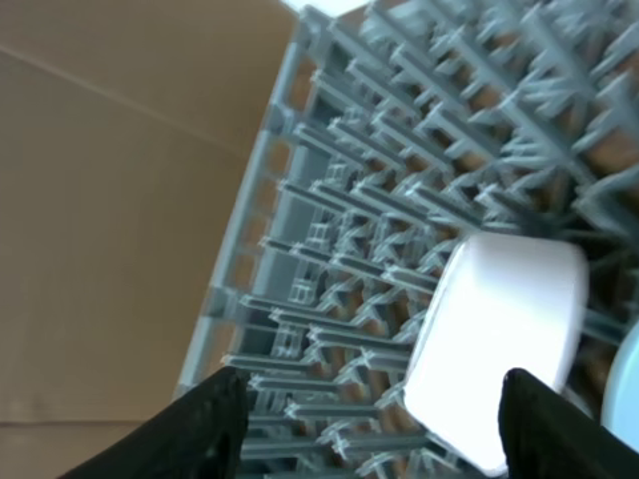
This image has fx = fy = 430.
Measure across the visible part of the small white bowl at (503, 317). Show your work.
True span: about 10.6 cm
Opposite edges: (457, 452), (536, 239)
Apparent span = sqrt((536 - 457)^2 + (452 - 239)^2) = 227 px
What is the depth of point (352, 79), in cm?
45.7
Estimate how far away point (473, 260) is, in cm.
20.1
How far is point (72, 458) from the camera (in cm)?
52.8
